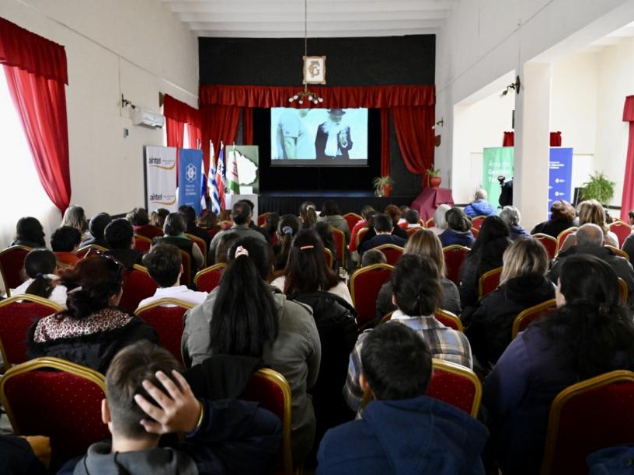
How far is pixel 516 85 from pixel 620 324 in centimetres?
683

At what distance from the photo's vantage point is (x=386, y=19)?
40.2 feet

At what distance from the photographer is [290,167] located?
1585 cm

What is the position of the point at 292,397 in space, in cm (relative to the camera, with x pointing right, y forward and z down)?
(-9, 210, 59)

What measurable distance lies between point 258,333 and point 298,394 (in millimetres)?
313

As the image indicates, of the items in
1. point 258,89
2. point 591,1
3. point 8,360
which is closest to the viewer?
point 8,360

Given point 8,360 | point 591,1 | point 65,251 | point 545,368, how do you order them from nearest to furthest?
point 545,368 → point 8,360 → point 65,251 → point 591,1

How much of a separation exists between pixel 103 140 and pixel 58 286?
5.98 m

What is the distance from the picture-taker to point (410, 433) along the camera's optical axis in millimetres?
1278

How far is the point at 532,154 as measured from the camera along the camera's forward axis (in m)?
8.04

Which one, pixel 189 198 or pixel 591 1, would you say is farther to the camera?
pixel 189 198

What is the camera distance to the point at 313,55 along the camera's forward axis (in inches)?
561

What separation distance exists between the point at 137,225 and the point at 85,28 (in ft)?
11.8

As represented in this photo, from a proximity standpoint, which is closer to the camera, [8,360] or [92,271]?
[92,271]

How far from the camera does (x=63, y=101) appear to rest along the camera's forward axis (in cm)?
701

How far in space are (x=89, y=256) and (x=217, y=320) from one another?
0.69 meters

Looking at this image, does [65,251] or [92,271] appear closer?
[92,271]

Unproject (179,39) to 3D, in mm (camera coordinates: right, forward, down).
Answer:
(-3048, 12551, -4386)

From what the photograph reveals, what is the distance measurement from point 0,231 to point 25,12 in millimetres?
2427

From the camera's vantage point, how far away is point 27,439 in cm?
158

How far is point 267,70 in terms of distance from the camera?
14.2m

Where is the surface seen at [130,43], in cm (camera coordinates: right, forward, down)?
(-313, 949, -325)

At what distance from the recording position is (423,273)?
2167 millimetres
